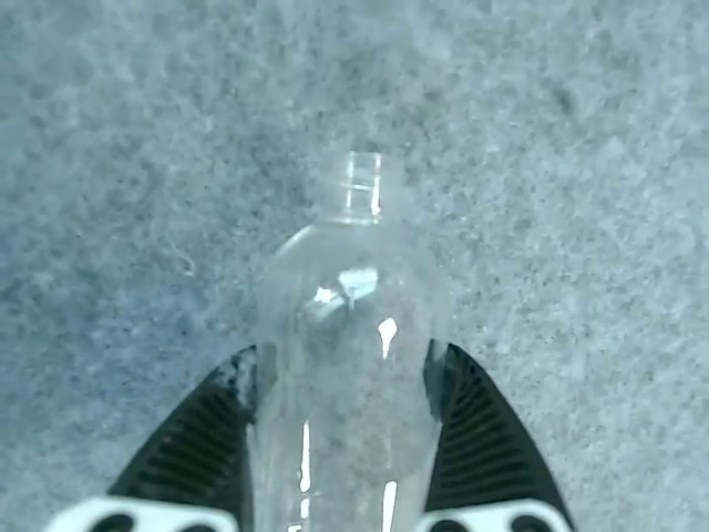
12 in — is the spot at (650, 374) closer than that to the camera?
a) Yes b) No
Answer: a
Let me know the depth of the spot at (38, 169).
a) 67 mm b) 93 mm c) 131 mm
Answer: c
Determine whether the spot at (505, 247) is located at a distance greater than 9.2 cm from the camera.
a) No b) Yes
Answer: b
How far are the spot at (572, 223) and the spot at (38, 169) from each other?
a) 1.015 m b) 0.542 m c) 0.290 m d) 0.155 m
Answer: d
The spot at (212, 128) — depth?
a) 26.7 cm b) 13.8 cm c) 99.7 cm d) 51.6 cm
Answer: b
